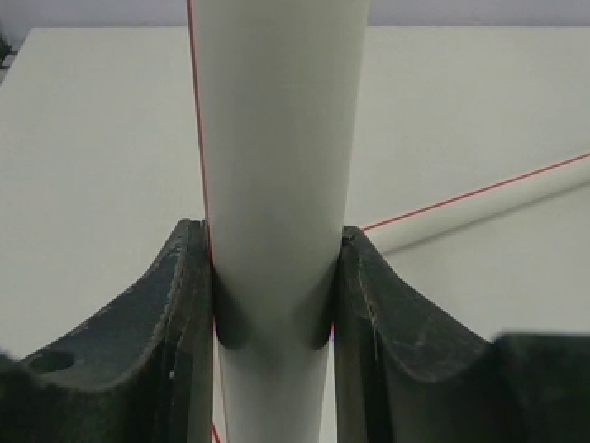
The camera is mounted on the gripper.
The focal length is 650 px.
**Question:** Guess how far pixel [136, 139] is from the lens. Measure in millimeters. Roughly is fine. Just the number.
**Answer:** 554

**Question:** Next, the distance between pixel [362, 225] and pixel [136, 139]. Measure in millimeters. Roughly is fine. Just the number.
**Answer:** 211

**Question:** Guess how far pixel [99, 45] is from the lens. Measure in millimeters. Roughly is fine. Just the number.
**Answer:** 657

